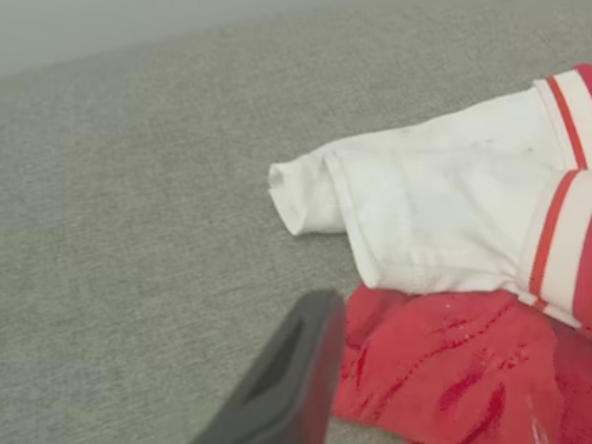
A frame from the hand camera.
Is it the case that the white sleeve at column 436, row 213 lies farther from the camera than point column 313, row 156? Answer in JSON. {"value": false}
From this vantage point, how far off is point column 116, row 163, in cm? Answer in JSON. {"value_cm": 30.8}
How much distance separates the camera from point column 191, row 399, in cm? Answer in JSON. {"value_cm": 21.7}
Is it point column 75, row 186 or point column 421, row 415 that's farther from the camera? Answer in JSON. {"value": "point column 75, row 186"}
